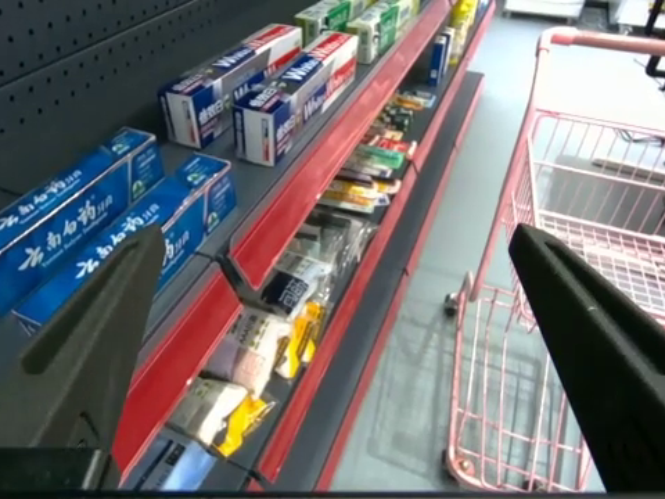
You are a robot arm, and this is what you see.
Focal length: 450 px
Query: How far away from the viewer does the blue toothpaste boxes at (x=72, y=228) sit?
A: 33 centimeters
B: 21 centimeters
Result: A
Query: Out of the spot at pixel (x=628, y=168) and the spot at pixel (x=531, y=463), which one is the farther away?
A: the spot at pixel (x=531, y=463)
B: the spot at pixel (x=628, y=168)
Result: B
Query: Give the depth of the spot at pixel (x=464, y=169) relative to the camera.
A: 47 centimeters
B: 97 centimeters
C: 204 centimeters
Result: C
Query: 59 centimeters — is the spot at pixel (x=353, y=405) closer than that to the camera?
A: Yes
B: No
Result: B
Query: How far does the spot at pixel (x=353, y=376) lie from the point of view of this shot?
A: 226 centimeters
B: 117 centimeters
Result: B
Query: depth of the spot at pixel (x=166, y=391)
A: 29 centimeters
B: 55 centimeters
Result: A
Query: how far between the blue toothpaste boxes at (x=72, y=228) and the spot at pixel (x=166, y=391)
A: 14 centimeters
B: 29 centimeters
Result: A
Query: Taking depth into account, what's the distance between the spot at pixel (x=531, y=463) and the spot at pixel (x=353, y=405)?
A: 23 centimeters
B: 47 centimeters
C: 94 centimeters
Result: B
